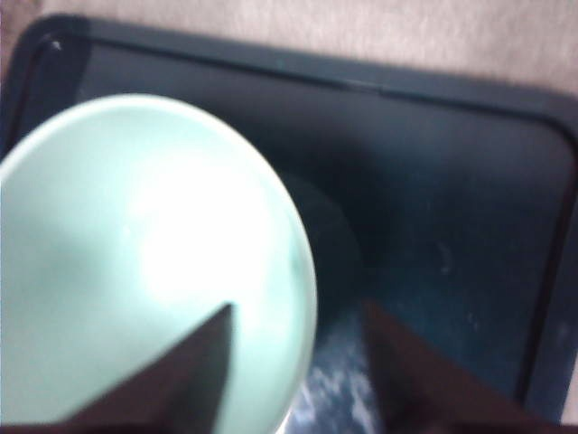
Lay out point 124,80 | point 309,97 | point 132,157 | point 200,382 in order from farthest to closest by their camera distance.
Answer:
point 124,80 → point 309,97 → point 132,157 → point 200,382

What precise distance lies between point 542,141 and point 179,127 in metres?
0.126

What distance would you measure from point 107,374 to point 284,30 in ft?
0.517

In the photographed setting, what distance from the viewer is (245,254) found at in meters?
0.161

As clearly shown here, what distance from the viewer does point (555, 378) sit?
0.450 ft

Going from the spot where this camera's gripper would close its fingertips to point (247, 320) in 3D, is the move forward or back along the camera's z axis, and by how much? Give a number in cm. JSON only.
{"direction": "forward", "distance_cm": 3.5}

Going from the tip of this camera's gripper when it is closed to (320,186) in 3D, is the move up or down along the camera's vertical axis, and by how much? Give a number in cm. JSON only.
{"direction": "up", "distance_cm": 4.1}

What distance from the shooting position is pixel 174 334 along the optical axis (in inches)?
6.58

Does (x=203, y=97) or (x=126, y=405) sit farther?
(x=203, y=97)

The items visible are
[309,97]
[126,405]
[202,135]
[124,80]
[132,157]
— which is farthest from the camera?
[124,80]

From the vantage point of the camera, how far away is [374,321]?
105mm

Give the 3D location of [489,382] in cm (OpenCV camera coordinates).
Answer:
(6.8, 5.9, 14.4)

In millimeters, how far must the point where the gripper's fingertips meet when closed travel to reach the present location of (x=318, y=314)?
39

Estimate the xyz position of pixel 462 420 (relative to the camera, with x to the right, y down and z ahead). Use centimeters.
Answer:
(2.7, 3.3, 6.6)

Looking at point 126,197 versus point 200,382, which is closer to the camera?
point 200,382

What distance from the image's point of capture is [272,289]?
0.155 m

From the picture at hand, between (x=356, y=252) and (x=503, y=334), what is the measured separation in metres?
0.059

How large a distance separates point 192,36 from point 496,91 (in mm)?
128

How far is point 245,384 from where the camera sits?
144mm

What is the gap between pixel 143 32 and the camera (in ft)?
0.617

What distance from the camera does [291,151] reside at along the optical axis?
16.9 centimetres

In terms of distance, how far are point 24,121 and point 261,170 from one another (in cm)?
16.0

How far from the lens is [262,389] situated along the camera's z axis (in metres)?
0.135

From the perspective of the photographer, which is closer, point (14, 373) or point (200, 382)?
point (200, 382)

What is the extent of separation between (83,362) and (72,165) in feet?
0.242

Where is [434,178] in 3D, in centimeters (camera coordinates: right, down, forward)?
(5.2, -1.4, 15.4)

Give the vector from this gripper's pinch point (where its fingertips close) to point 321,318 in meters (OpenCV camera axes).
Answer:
(0.009, 0.011, 0.037)
